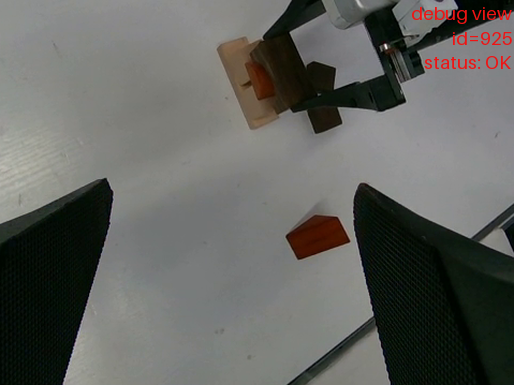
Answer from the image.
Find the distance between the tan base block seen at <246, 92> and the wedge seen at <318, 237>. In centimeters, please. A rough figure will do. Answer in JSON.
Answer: {"value_cm": 16}
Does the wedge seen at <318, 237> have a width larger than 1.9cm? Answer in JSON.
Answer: {"value": true}
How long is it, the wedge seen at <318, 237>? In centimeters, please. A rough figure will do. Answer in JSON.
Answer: {"value_cm": 6}
